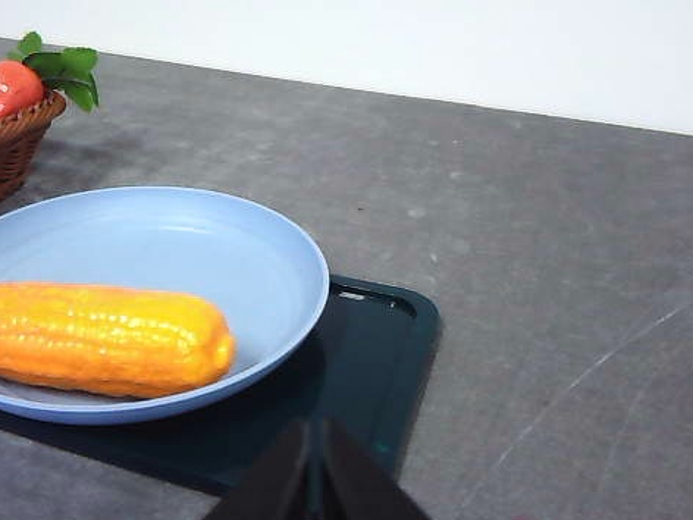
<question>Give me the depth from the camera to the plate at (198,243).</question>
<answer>Approx. 0.402 m</answer>
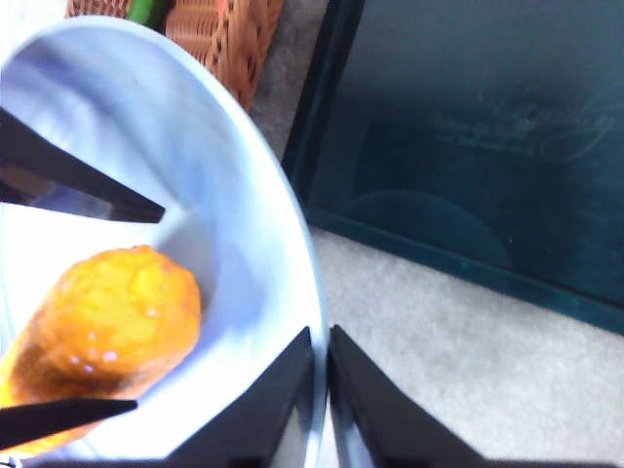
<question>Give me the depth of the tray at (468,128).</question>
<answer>Approx. 0.223 m</answer>
